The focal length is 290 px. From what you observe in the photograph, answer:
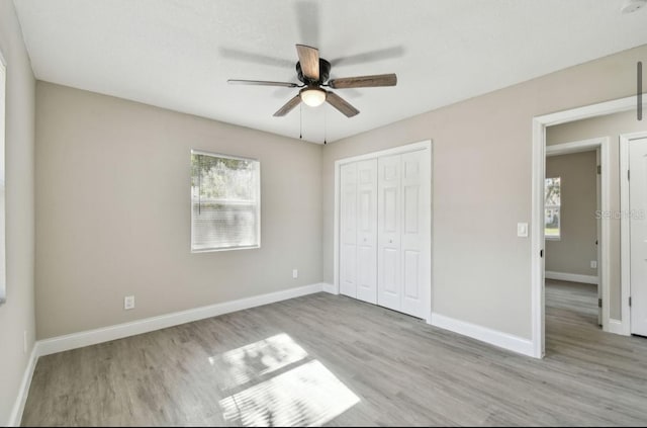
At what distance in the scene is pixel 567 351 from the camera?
2734 mm

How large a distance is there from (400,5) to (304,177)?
313 cm

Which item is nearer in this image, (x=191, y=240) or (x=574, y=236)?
(x=191, y=240)

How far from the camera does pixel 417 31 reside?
2035 mm

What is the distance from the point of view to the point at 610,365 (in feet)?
8.11

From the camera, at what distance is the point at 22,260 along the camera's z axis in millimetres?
2131

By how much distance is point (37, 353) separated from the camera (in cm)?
257

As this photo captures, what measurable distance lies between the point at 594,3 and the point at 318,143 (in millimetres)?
3592

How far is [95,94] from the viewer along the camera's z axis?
2932 millimetres

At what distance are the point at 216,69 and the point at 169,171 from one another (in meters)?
1.45

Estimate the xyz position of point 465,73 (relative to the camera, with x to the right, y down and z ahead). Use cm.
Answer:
(128, -127, 259)

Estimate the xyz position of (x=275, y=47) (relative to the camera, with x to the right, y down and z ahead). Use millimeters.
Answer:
(-366, -1271, 2188)

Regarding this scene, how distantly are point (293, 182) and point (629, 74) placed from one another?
3.75 m

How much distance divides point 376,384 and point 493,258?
1756 millimetres

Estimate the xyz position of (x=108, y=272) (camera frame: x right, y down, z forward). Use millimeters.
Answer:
(-2222, 607, 2971)

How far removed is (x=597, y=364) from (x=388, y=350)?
69.8 inches

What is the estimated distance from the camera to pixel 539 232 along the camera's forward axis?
265 centimetres

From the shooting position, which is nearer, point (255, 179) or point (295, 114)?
point (295, 114)

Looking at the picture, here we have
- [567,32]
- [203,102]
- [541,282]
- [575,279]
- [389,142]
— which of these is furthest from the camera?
[575,279]

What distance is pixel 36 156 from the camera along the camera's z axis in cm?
264

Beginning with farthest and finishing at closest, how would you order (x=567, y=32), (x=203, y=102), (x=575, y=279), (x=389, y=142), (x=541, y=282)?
(x=575, y=279), (x=389, y=142), (x=203, y=102), (x=541, y=282), (x=567, y=32)

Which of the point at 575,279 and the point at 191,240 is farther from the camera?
the point at 575,279

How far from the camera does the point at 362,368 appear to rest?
243cm
